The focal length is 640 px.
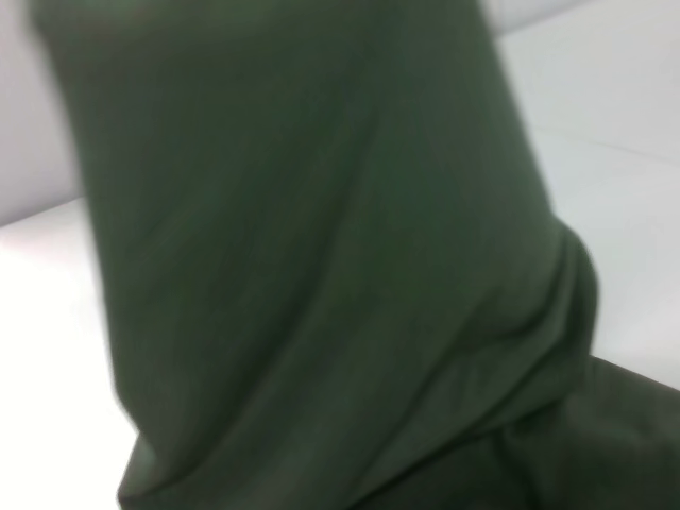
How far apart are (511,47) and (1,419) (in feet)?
2.580

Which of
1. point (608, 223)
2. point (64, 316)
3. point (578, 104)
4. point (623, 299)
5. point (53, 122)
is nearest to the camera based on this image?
point (623, 299)

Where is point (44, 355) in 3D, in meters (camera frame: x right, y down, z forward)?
(-0.240, 0.078, 0.516)

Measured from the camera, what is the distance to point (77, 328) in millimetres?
540

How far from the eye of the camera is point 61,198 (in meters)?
0.856

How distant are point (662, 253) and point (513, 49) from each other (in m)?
0.583

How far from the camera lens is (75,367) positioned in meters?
0.483

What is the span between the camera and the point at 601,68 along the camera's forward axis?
2.452 ft

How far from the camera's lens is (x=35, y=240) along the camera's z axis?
0.752 meters

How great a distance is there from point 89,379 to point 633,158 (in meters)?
0.455

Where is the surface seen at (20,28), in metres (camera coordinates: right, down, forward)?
(-0.386, -0.272, 0.769)

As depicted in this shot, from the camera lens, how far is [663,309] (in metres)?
0.366

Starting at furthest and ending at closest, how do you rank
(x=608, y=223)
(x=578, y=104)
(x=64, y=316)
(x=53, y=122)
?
(x=53, y=122)
(x=578, y=104)
(x=64, y=316)
(x=608, y=223)

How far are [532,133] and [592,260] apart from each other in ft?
0.838

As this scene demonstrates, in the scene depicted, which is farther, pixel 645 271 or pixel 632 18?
pixel 632 18

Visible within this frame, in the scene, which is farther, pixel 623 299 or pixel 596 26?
pixel 596 26

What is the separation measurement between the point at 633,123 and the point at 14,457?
55.9 cm

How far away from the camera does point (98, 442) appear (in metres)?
0.390

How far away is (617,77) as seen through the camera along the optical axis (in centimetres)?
71.0

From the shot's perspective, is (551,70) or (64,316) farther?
(551,70)

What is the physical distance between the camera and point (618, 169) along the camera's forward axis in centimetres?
52.1

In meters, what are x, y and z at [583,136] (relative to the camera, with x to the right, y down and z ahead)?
(0.218, -0.111, 0.596)

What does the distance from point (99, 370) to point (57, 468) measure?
102 mm
